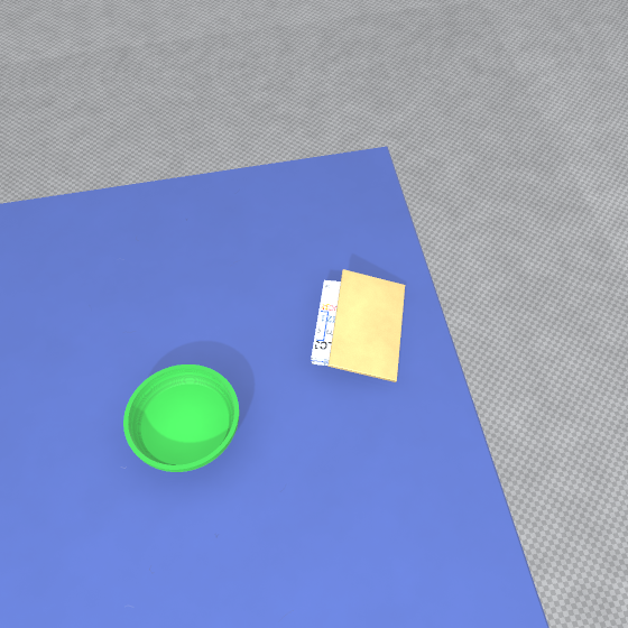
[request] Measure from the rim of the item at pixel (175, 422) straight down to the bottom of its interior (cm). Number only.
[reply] 1.9
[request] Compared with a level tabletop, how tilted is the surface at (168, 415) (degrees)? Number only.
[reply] 0
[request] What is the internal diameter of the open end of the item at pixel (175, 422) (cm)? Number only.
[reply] 10.1
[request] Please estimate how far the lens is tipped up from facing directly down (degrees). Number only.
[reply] 34
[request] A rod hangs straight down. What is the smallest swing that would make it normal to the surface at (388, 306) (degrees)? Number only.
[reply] 15
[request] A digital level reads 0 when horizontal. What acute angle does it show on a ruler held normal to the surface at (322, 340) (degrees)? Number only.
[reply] 90
